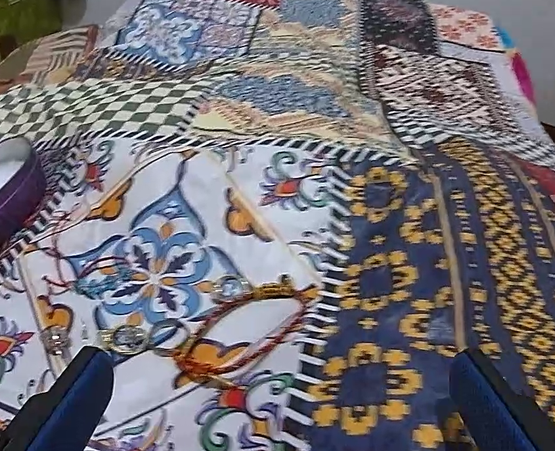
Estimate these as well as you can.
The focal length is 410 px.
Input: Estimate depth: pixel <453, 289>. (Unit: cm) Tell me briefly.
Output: Along the camera's viewing axis, pixel <453, 289> is 17.1cm out.
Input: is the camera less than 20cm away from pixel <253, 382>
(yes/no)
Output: Yes
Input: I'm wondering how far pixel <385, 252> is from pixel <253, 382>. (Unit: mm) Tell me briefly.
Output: As the crow flies, pixel <253, 382> to pixel <385, 252> is 98mm.
